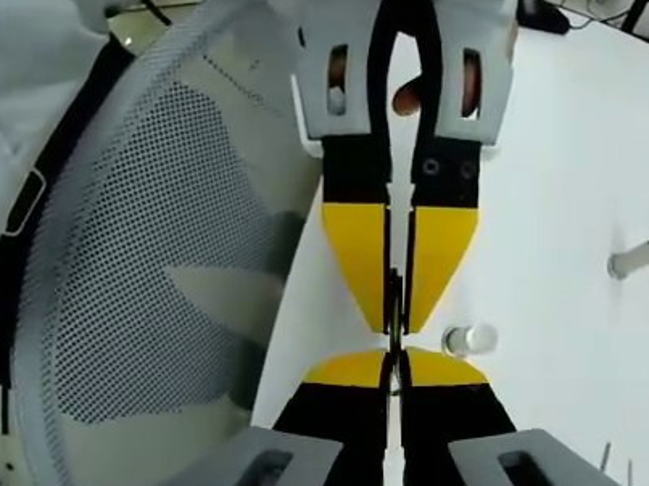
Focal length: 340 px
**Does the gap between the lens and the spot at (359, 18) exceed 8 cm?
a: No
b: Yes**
b: Yes

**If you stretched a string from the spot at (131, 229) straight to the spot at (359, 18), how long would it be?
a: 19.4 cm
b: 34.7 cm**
a: 19.4 cm

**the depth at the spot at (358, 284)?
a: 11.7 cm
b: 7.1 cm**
a: 11.7 cm

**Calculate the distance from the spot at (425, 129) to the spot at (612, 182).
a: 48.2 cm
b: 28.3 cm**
b: 28.3 cm

